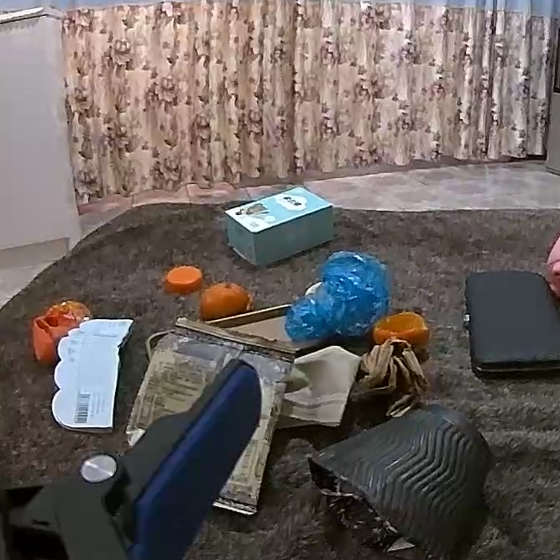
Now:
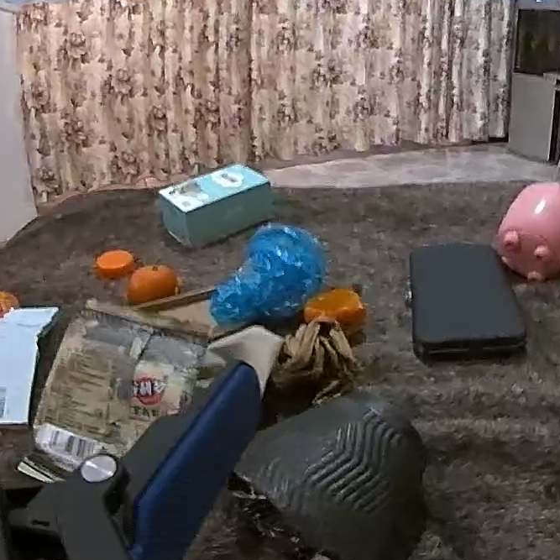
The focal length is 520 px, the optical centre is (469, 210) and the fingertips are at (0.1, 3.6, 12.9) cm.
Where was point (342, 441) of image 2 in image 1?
[425, 447]
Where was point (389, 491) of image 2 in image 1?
[462, 490]
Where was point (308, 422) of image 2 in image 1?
[392, 431]
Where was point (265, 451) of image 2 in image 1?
[355, 455]
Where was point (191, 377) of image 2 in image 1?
[280, 390]
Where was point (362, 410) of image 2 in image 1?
[439, 421]
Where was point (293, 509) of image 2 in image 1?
[385, 503]
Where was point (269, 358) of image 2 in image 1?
[349, 374]
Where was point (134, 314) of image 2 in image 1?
[223, 332]
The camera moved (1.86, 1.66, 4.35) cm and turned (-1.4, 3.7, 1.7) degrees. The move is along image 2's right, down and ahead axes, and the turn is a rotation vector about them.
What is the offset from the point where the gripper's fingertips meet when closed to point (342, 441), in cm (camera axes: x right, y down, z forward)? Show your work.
In image 1: (425, 447)
Lens distortion: too large to triangulate
Depth by eye ≈ 19.8 cm
Right of the camera ≈ -5.3 cm
Down from the camera ≈ 9.7 cm
Offset = (right, down, depth) - fingertips = (-5.3, 9.7, 19.8) - (0.1, 3.6, 12.9) = (-5.4, 6.1, 6.9) cm
Between the fingers? no
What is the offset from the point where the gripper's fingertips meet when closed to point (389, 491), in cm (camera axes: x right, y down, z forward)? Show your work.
In image 1: (462, 490)
Lens distortion: too large to triangulate
Depth by eye ≈ 19.3 cm
Right of the camera ≈ -3.3 cm
Down from the camera ≈ 11.8 cm
Offset = (right, down, depth) - fingertips = (-3.3, 11.8, 19.3) - (0.1, 3.6, 12.9) = (-3.4, 8.2, 6.4) cm
Between the fingers? no
